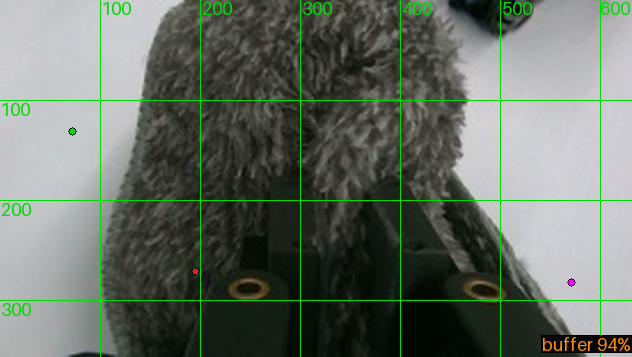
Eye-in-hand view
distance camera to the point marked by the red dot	97 millimeters
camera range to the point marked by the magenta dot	207 millimeters
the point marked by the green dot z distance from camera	206 millimeters
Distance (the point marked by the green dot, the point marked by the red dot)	141 millimeters
